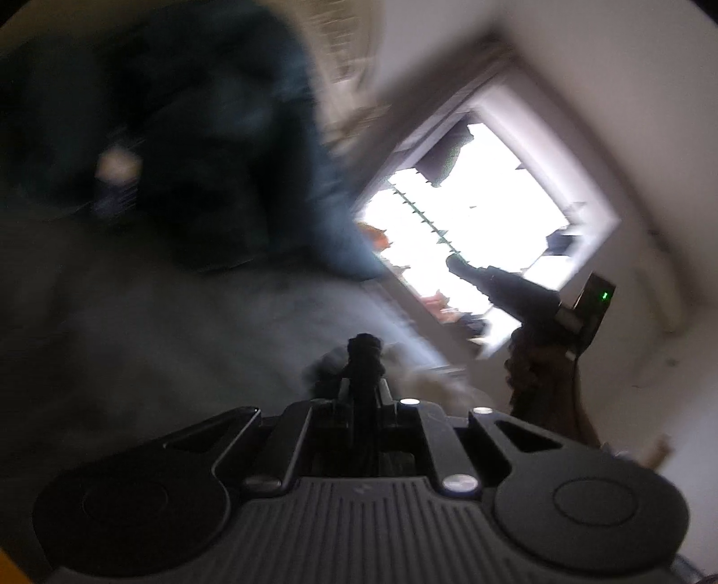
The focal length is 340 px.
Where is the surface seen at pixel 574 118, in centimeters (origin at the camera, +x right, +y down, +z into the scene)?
(170.8, -151.3, 198.8)

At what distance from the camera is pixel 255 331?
0.423 meters

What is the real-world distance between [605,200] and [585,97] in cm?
84.9

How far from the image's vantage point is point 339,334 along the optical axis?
68.5 cm

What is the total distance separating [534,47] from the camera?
5.733ft

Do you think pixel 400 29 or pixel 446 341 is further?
pixel 446 341

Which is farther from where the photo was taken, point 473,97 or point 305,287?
point 473,97

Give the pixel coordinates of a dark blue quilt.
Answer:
[233,148]

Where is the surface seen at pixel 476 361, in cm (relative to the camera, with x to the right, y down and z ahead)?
(86.8, 42.1, 244.6)

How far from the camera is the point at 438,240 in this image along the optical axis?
2.761m

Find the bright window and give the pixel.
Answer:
(484, 216)

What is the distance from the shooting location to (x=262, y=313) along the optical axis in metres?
0.478

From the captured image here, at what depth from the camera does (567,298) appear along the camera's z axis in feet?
7.388

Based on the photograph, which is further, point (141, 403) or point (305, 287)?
point (305, 287)

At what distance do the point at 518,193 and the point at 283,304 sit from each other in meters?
2.799

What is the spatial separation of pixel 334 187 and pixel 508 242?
254.0cm

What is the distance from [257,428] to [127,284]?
0.876ft

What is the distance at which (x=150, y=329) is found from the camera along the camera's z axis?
25.5 cm

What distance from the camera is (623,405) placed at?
2.117 metres
